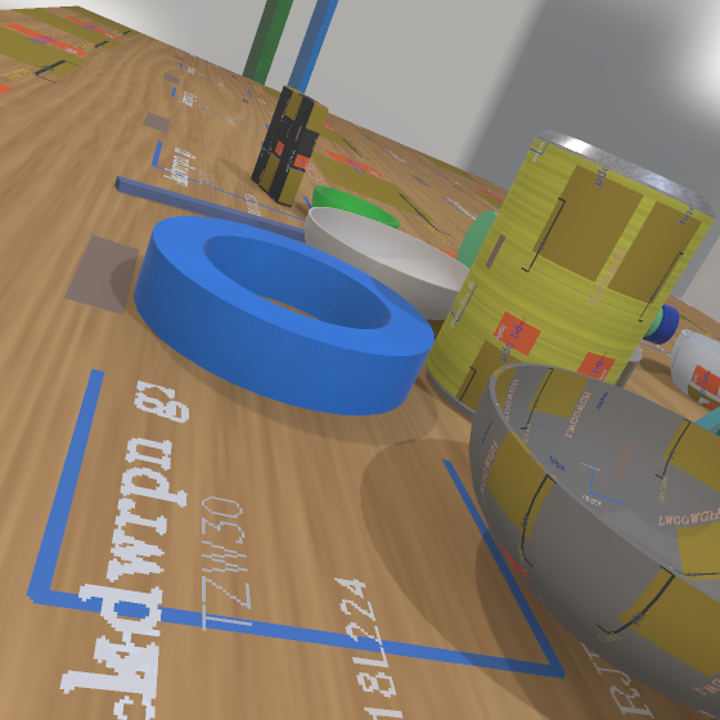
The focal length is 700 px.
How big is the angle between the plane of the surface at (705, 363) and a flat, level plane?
85°.

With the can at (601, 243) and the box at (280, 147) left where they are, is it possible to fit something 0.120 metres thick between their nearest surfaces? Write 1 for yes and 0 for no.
1

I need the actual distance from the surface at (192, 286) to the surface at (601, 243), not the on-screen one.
0.140 metres.

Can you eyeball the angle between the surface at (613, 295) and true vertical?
0°.

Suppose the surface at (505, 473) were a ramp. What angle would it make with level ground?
83°.

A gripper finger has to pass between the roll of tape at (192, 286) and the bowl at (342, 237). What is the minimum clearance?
0.006 metres.

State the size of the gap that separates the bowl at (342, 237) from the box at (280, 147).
0.098 metres.

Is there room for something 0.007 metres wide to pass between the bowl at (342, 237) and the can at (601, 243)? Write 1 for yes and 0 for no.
1

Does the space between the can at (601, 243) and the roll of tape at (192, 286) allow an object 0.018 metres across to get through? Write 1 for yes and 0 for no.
0

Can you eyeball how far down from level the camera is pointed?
20°.

